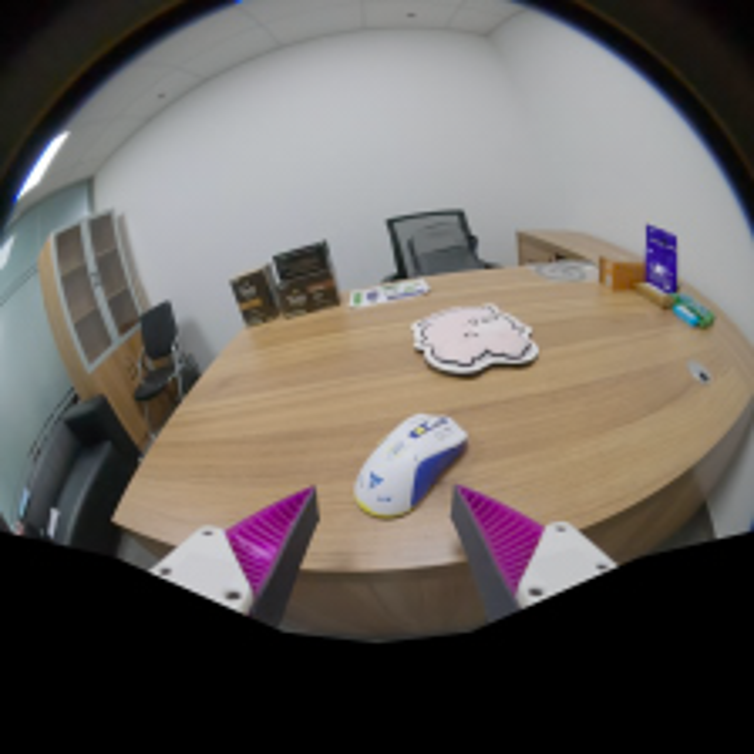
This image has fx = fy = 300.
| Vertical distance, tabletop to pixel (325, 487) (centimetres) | 0.0 |
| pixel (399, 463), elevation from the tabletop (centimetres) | 3.1 |
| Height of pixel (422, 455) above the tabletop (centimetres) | 3.0 |
